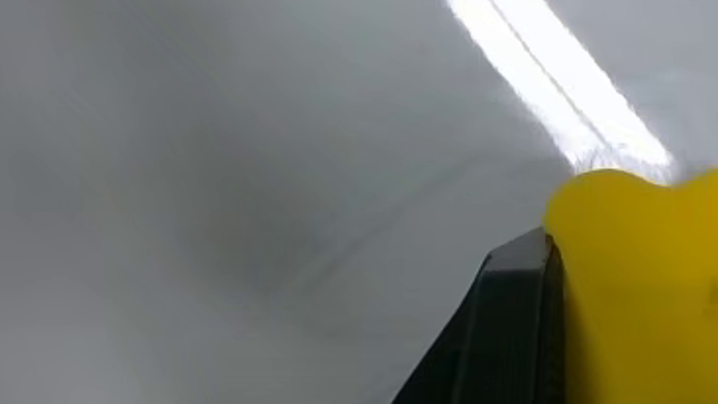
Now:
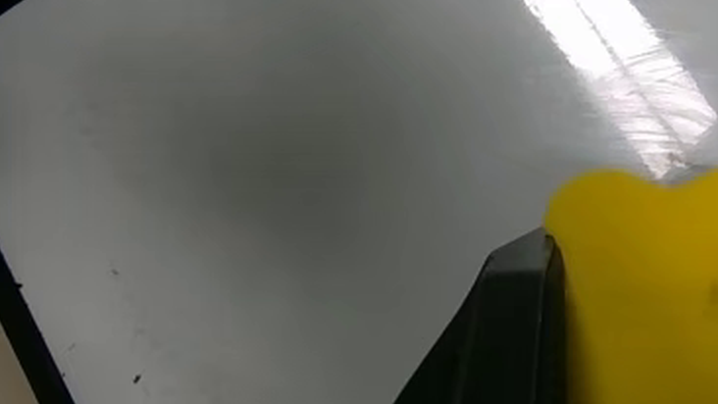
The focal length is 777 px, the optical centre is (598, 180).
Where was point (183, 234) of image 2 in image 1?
out of view
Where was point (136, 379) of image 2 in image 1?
out of view
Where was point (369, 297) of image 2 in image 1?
out of view
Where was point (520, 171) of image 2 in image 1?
[189, 309]
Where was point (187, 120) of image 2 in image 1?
out of view
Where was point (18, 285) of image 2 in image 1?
out of view
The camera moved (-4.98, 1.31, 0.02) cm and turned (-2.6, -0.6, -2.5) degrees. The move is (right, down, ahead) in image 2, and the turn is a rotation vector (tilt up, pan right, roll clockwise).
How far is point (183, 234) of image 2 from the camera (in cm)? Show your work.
In image 1: out of view, so can't triangulate
Estimated depth ≈ 11.7 cm
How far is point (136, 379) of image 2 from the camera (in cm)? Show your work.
In image 1: out of view, so can't triangulate
Estimated depth ≈ 11.3 cm
